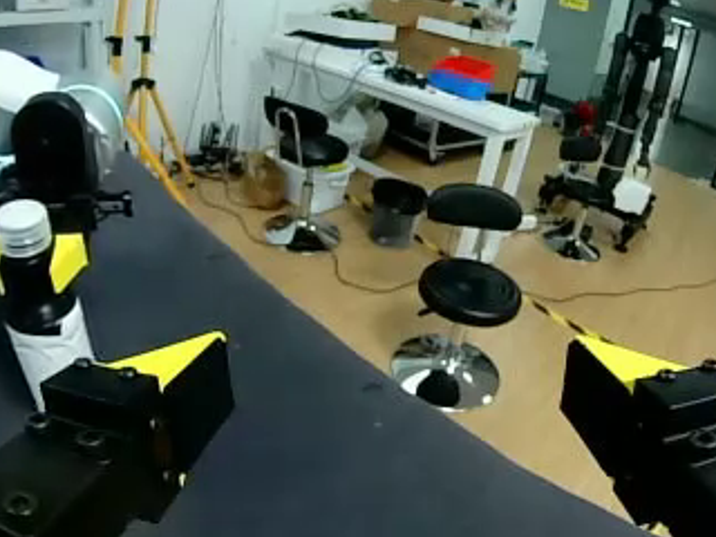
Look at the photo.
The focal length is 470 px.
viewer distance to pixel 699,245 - 2.58 metres
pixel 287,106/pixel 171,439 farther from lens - Pixel 287,106
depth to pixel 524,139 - 1.81 metres
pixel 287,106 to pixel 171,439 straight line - 1.72 metres
